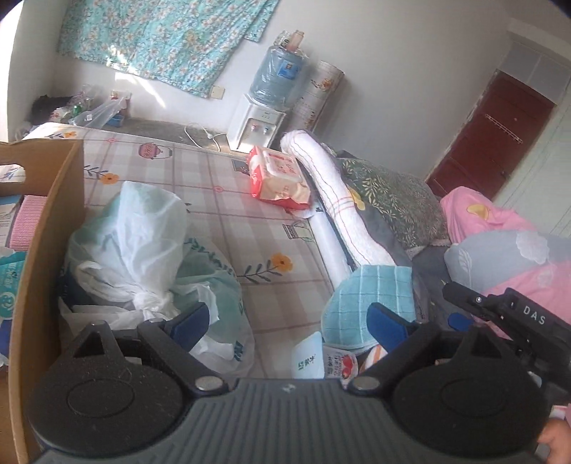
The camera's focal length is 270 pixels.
Distance of the spot at pixel <128, 344> from the lens?
75 mm

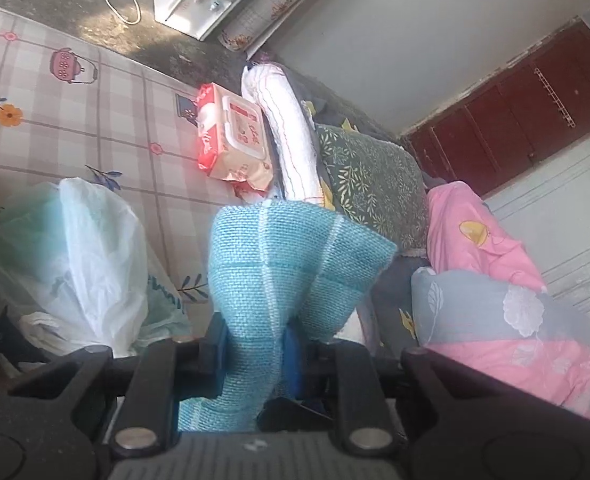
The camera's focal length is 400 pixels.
Distance of the spot at pixel <203, 98> from the lens?
604 mm

